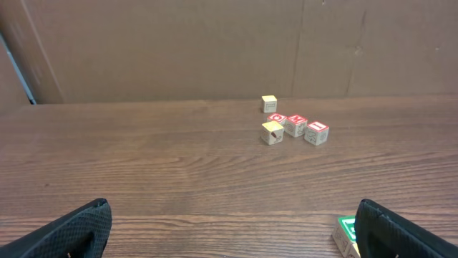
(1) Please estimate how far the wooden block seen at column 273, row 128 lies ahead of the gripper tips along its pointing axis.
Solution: Around 0.309 m forward.
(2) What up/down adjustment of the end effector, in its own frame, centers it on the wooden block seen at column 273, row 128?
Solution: The gripper should go 0.112 m down.
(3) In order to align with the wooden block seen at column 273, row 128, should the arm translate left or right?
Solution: Right, judging by the image.
